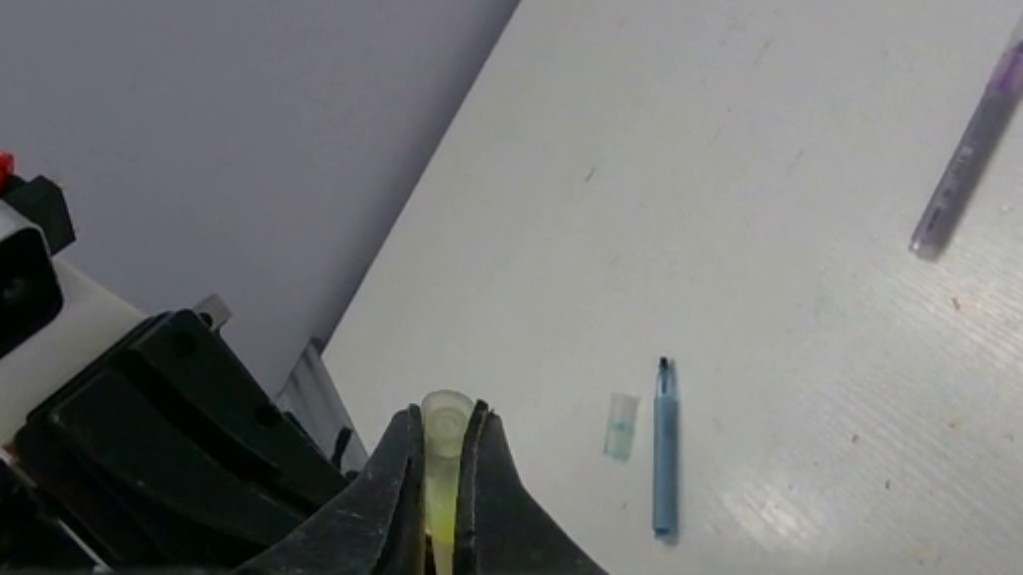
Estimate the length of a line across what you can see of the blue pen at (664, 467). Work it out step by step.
Real size ≈ 10.4 cm
Endpoints: (664, 358), (664, 537)
Size in the image = 537 - 358 = 179 px
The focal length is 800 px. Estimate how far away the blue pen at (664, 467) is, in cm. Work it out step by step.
Depth = focal length × real size / size in the image = 800 × 10.4 / 179 = 46.5 cm
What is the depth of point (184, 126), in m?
0.69
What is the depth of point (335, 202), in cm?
78.6
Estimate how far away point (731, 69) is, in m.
0.50
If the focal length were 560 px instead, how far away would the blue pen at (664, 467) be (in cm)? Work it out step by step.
Depth = focal length × real size / size in the image = 560 × 10.4 / 179 = 32.5 cm
